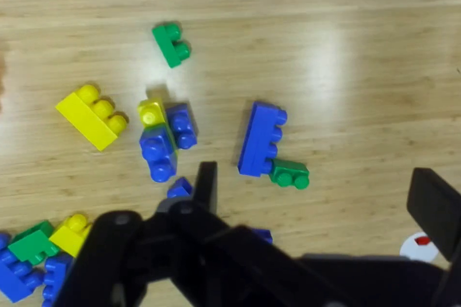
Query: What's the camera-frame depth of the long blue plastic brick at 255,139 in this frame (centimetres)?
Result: 60.0 centimetres
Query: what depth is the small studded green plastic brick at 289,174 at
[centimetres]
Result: 61.3 centimetres
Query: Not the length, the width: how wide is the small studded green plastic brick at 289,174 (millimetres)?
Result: 63 millimetres
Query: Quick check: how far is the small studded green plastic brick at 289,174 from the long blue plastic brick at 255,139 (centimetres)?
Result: 8.6 centimetres
